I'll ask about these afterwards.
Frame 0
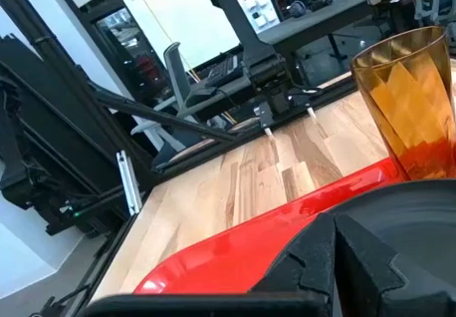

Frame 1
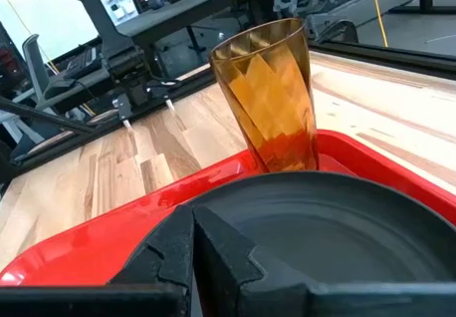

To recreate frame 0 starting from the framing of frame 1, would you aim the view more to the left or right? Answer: left
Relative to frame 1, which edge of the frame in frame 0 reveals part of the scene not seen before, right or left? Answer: left
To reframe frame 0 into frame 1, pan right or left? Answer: right
